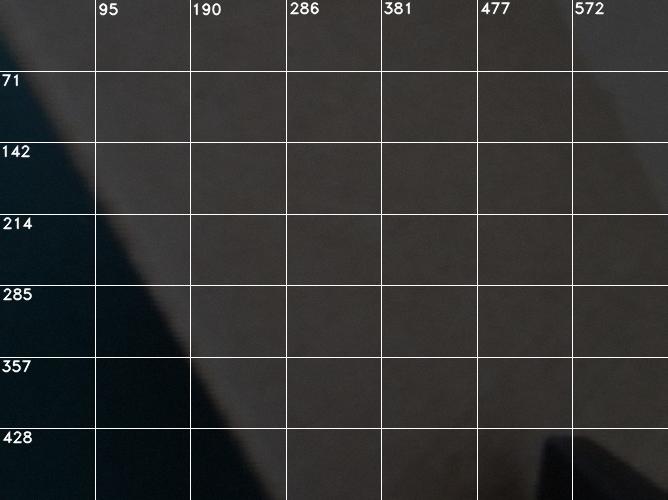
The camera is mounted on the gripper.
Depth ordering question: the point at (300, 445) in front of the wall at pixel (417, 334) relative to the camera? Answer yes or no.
Yes.
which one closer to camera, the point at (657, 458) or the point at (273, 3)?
The point at (273, 3).
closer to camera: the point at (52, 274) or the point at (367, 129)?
The point at (367, 129).
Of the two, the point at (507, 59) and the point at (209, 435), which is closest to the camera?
The point at (507, 59).
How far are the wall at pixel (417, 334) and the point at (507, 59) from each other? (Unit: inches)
2.8in.
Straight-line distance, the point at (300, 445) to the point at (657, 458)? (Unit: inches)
3.7in.
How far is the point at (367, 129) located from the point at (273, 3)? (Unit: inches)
0.8in.
